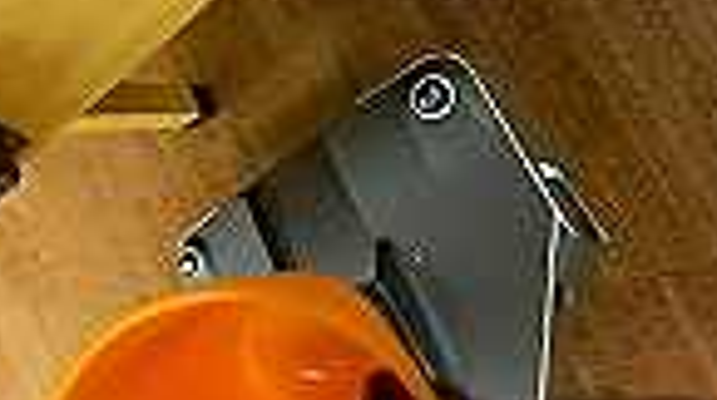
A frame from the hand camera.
camera proximity the orange bowl at pixel (244,358) vs the spot at (61,180) - The orange bowl at pixel (244,358).
distant one of the spot at (259,387), the spot at (541,239) - The spot at (541,239).
the spot at (27,353) distance from viewpoint - 178.7 centimeters.
distance from camera to the spot at (254,165) - 105.6 centimeters.
depth of the spot at (442,111) - 54.6 centimeters.
range to the spot at (205,367) - 15.0 centimeters.
